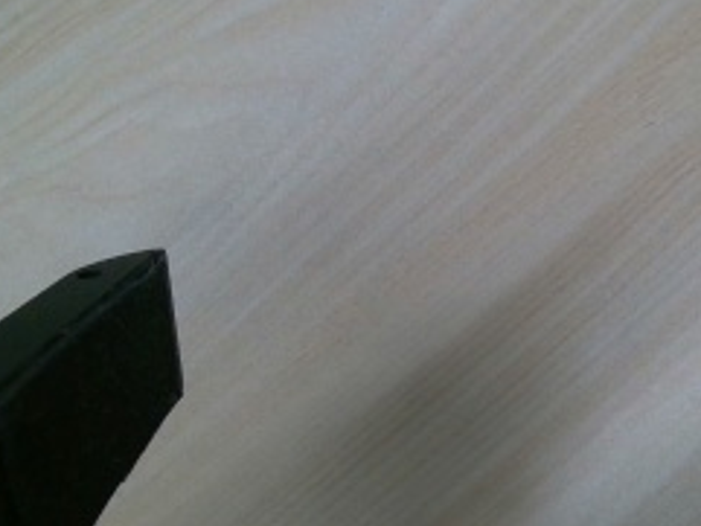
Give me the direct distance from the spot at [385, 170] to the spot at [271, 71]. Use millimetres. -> 37
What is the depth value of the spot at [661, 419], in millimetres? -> 138
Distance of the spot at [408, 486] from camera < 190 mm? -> yep
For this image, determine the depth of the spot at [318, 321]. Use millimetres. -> 150
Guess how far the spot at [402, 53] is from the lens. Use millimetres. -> 157
